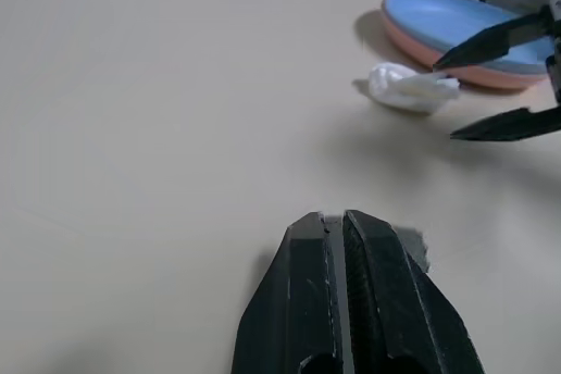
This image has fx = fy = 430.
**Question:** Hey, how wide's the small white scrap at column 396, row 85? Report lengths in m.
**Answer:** about 0.028 m

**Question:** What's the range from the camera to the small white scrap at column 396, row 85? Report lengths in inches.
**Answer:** about 12.9 in

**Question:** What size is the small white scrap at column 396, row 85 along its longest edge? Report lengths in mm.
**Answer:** about 67 mm

